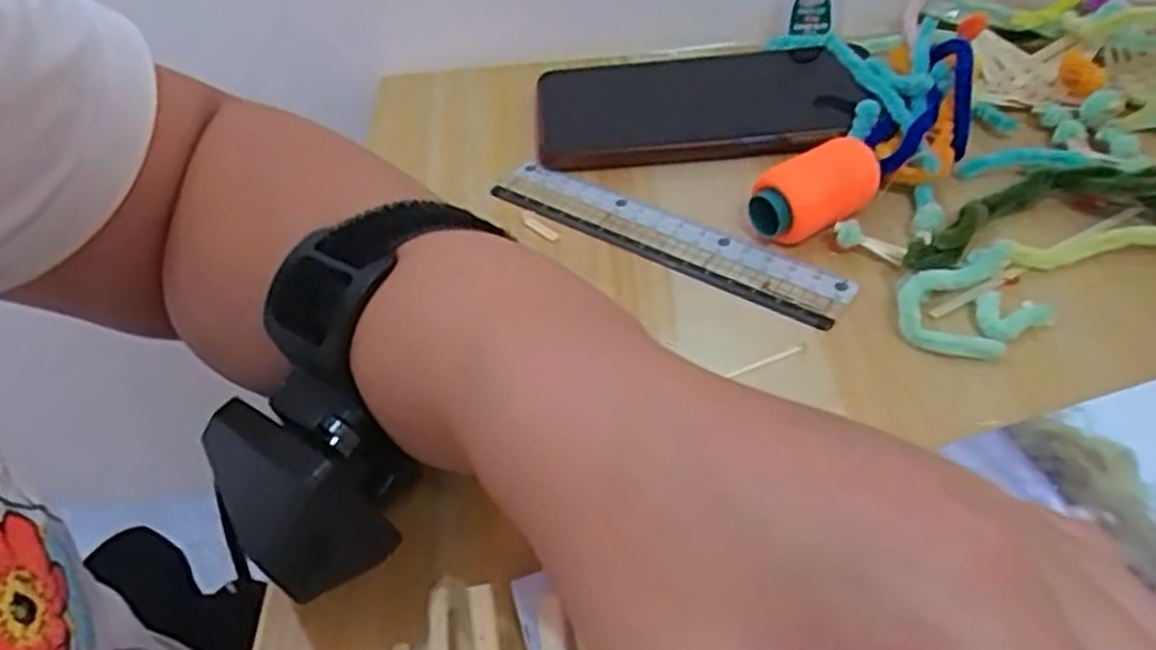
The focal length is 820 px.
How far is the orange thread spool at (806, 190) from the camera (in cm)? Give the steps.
Edge pixels: (751, 223), (875, 155)
True size across the line of sight ≈ 5.6 cm
Size in the image = √((875 − 751)² + (223 − 155)²) = 141 px
Distance = focal length × true size / size in the image = 820 × 5.6 / 141 = 32.6 cm
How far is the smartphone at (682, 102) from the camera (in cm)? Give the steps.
Edge pixels: (536, 123), (867, 93)
True size across the line of sight ≈ 16.1 cm
Size in the image = √((867 − 536)² + (123 − 93)²) = 332 px
Distance = focal length × true size / size in the image = 820 × 16.1 / 332 = 39.8 cm
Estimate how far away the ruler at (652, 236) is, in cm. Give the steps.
Edge pixels: (509, 174), (843, 307)
True size across the line of sight ≈ 14.7 cm
Size in the image = √((843 − 509)² + (307 − 174)²) = 360 px
Distance = focal length × true size / size in the image = 820 × 14.7 / 360 = 33.5 cm
